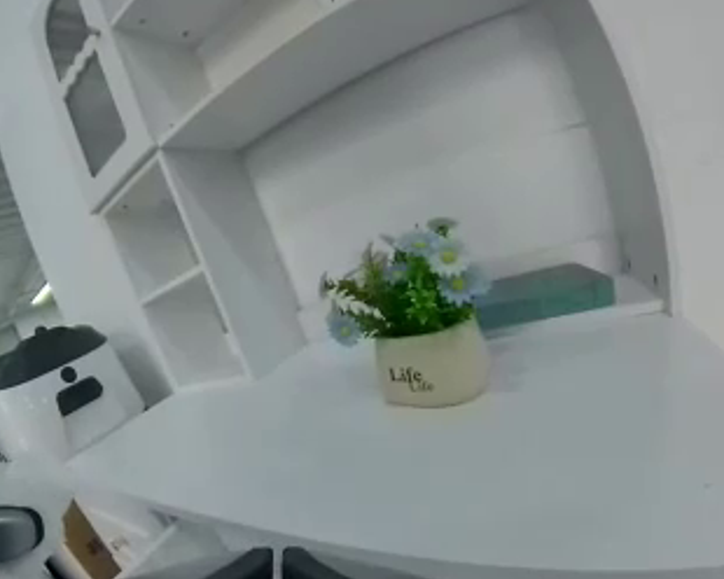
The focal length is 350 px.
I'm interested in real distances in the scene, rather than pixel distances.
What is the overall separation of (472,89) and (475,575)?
0.718 meters

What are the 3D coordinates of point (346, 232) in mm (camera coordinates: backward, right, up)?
(-789, -31, 125)

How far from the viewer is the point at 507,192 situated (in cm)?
65.8

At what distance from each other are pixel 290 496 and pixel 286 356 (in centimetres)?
52.3

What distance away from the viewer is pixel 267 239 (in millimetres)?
835

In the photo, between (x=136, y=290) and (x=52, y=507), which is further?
(x=136, y=290)

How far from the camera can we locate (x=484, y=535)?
6.98 inches

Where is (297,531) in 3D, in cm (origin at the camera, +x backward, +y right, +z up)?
(-21.4, -4.1, -17.5)

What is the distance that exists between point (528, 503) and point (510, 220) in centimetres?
56.1

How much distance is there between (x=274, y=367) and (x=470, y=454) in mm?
539

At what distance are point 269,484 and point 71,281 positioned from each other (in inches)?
62.98

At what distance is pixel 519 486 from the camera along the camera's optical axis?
0.212 metres

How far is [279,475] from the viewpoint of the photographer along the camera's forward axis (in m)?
0.301

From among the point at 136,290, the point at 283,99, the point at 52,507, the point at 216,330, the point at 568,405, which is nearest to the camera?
the point at 52,507

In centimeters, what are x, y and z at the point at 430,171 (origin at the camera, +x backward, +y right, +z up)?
(-70.0, 13.3, 22.6)

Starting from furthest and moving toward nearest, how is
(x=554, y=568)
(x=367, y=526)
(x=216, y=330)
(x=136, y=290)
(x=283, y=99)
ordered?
(x=216, y=330)
(x=136, y=290)
(x=283, y=99)
(x=367, y=526)
(x=554, y=568)

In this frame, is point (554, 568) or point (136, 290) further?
point (136, 290)

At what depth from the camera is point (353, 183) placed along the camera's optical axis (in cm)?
75.9

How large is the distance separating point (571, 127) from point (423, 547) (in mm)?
686

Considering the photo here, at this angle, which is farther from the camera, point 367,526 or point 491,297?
point 491,297

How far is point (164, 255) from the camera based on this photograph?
0.854m

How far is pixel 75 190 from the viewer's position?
3.637 feet

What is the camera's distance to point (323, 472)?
288mm
